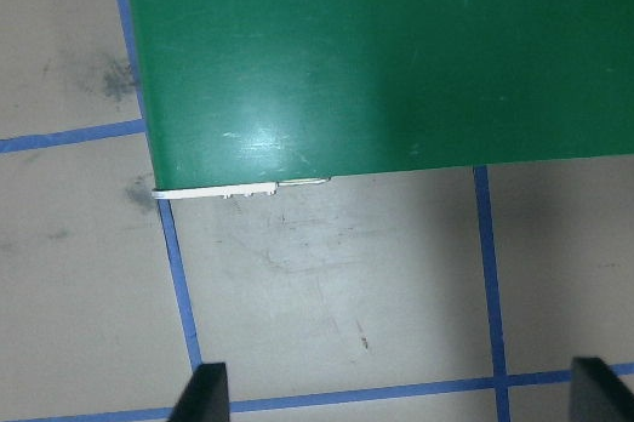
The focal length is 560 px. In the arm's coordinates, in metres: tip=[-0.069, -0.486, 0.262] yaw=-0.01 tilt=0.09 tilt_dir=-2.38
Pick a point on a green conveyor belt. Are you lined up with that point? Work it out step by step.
Green conveyor belt: pixel (445, 36)
Where the gripper would land: (391, 187)
Offset right in the image ≈ 0.033 m
Offset up in the image ≈ 0.106 m
Image right, in the arm's axes = (cos(yaw), sin(yaw)) = (cos(-0.01), sin(-0.01)) = (1.000, -0.010)
Image up, in the arm's axes = (-sin(yaw), cos(yaw)) = (0.010, 1.000)
Move = offset right × image right + offset up × image up = 0.033 × (1.000, -0.010) + 0.106 × (0.010, 1.000) = (0.034, 0.106) m
New position = tip + move = (-0.069, -0.486) + (0.034, 0.106) = (-0.035, -0.380) m
Length of the move = √(0.034² + 0.106²) = 0.111 m
Lined up (within 0.02 m)? 0.111 ≥ 0.02, so no
